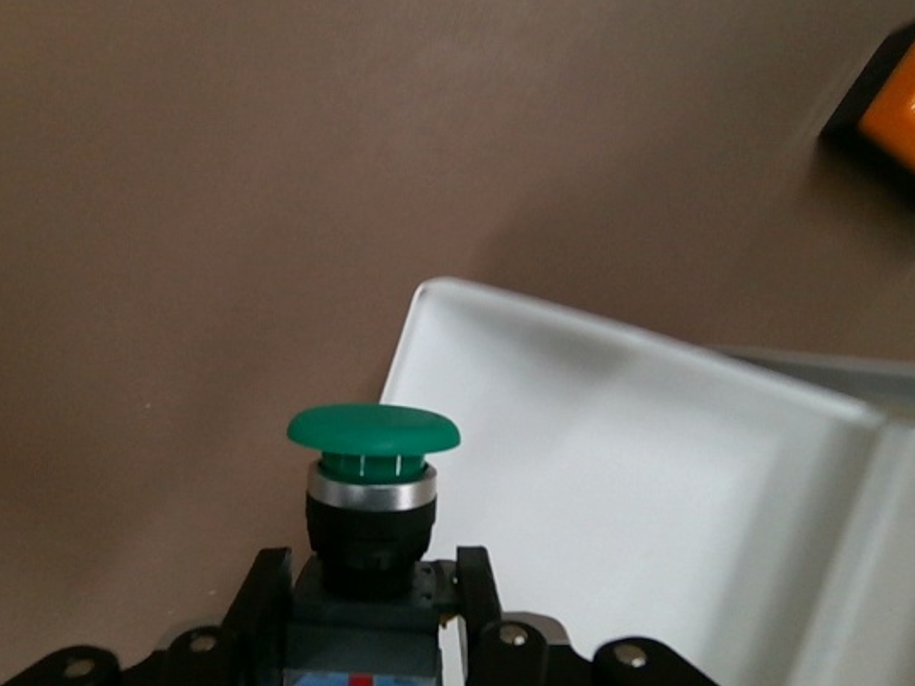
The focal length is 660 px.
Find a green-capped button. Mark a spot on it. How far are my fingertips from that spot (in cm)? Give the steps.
Where the fingertips would meet: pixel (372, 581), depth ≈ 16.4 cm
Green-capped button: pixel (371, 444), depth ≈ 13.3 cm
Forward = object depth − fingertip depth = 13.3 − 16.4 = -3.1 cm
Right of the fingertips ≈ 0.2 cm
Down from the fingertips ≈ -3.9 cm
Distance = √(forward² + right² + down²) = √((-3.1)² + 0.2² + (-3.9)²) = 5.0 cm
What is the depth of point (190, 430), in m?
0.36
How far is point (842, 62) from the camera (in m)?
0.36
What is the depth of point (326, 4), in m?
0.34
